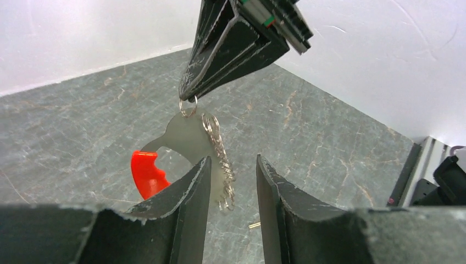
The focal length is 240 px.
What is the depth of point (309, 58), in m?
0.787
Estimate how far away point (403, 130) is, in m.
0.688
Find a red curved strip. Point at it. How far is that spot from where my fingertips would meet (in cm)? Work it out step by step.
Where the fingertips would meet: pixel (233, 162), depth ≈ 14.9 cm
Red curved strip: pixel (145, 173), depth ≈ 20.1 cm
Forward = object depth - fingertip depth = 20.1 - 14.9 = 5.2 cm
Right of the fingertips ≈ -7.5 cm
Down from the fingertips ≈ 1.6 cm
Straight-line distance = sqrt(forward^2 + right^2 + down^2) = sqrt(5.2^2 + (-7.5)^2 + 1.6^2) = 9.3 cm
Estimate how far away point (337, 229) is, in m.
0.039
